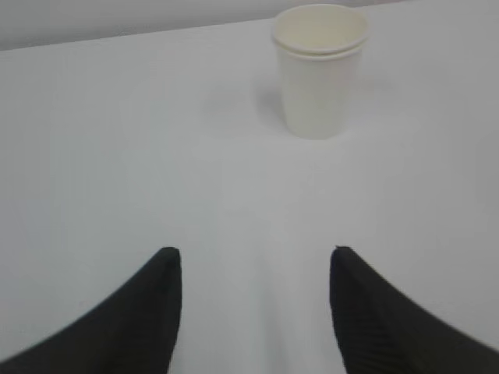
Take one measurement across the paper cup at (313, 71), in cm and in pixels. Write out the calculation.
Actual size ≈ 5.9 cm
Opposite edges: (278, 71), (356, 71)
Apparent size = 356 - 278 = 78 px
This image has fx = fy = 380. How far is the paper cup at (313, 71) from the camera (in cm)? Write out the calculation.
Distance from the camera = focal length · actual size / apparent size = 380 · 5.9 / 78 = 28.7 cm
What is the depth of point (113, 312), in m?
0.081
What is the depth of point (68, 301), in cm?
23.6
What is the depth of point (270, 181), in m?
0.295
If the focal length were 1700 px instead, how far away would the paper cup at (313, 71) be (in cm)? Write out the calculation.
Distance from the camera = focal length · actual size / apparent size = 1700 · 5.9 / 78 = 128.6 cm
